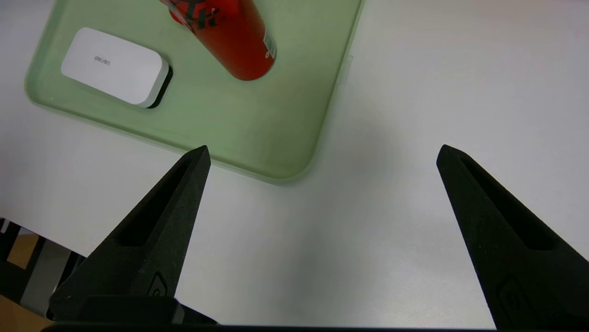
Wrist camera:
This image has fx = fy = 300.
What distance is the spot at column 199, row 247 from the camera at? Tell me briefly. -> Approximately 11.7 in.
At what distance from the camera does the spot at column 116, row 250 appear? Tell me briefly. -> Looks like 2.8 in.
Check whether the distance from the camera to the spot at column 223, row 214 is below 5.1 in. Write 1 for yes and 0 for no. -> 0
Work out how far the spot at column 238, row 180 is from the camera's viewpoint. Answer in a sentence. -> That's 11.7 in.
